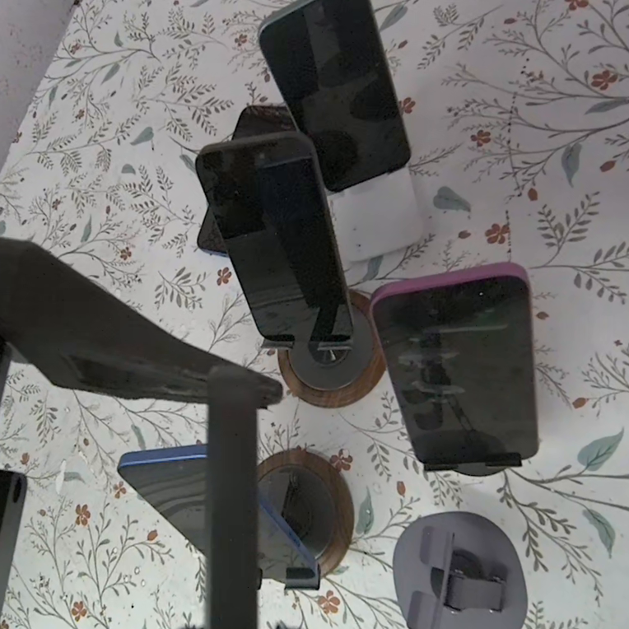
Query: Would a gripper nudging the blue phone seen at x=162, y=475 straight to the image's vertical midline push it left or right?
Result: Right.
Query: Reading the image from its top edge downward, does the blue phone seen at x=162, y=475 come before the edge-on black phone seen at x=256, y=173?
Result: No.
